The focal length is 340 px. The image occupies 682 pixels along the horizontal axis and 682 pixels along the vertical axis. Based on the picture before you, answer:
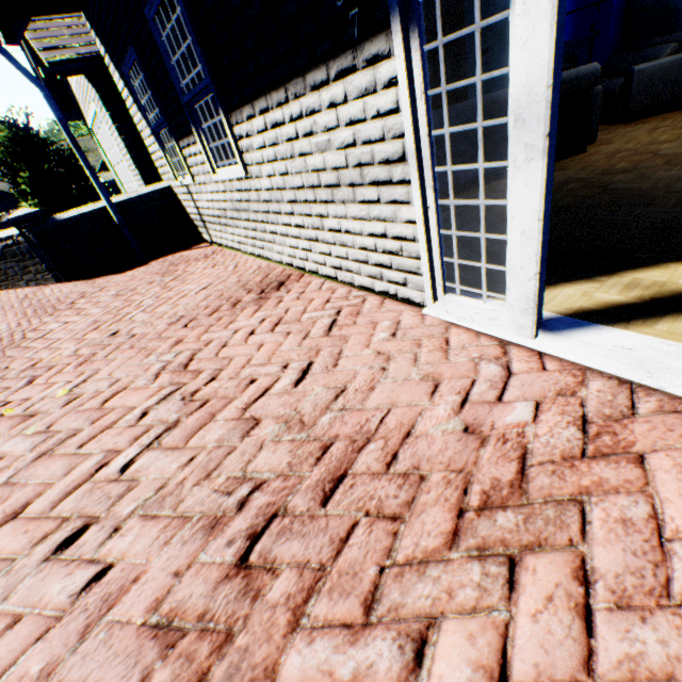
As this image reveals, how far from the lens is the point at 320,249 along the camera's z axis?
10.3 ft

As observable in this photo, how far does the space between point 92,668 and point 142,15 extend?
17.5 ft

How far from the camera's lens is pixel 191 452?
184 cm

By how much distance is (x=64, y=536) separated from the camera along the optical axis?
1571 mm

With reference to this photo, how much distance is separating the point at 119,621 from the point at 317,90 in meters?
2.83

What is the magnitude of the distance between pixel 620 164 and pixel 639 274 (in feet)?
9.26

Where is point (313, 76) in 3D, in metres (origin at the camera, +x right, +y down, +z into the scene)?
(-0.17, -1.65, 2.12)

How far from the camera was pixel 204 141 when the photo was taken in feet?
13.2

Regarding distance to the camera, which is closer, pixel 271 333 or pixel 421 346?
pixel 421 346

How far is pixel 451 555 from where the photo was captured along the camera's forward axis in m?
1.16

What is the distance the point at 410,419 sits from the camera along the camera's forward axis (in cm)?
170

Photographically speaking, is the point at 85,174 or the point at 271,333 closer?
the point at 271,333

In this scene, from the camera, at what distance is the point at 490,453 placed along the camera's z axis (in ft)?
4.75

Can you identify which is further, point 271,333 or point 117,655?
point 271,333

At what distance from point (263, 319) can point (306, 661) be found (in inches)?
94.0

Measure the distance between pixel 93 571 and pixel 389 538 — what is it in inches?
48.1

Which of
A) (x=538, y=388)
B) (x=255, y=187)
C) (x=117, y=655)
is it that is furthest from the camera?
(x=255, y=187)

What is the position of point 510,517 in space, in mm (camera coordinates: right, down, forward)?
(608, 631, 1221)

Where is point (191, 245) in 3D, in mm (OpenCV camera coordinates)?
(-2796, -1781, 6367)

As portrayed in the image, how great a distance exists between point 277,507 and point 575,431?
131 centimetres

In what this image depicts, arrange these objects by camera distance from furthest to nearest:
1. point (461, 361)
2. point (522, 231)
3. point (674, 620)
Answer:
point (461, 361) > point (522, 231) > point (674, 620)

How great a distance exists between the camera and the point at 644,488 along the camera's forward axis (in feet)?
3.94

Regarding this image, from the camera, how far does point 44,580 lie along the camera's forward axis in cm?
141
